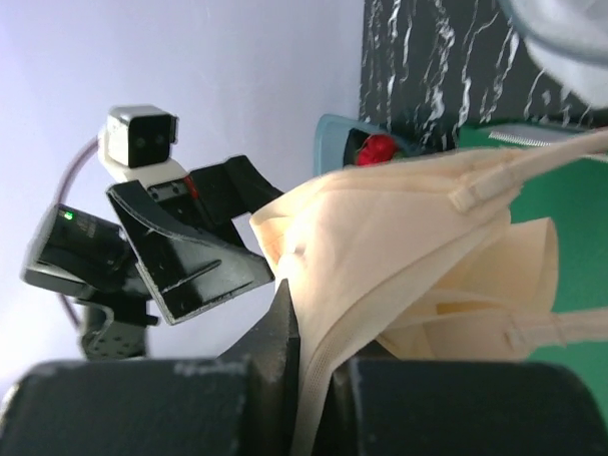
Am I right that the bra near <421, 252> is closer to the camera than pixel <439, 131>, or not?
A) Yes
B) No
A) Yes

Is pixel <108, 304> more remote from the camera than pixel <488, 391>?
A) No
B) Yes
B) Yes

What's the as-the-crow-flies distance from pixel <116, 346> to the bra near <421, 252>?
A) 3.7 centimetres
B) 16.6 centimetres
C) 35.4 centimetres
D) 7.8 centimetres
C) 35.4 centimetres

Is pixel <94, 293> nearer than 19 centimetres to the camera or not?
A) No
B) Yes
A) No

